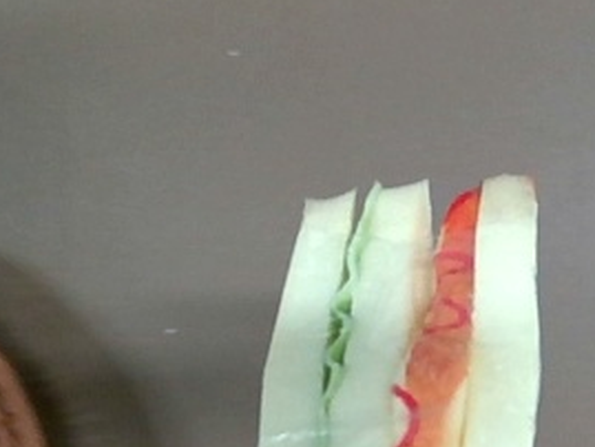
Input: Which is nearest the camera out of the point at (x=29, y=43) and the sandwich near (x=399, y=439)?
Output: The sandwich near (x=399, y=439).
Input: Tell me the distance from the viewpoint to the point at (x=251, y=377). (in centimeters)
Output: 43.9 cm.
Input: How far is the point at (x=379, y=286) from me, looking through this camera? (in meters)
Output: 0.160 m.
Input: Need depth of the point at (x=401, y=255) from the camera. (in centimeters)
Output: 16.6 cm.
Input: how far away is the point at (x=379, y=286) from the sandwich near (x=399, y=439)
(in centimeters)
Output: 3.4 cm.
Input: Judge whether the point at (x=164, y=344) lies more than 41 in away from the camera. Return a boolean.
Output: False
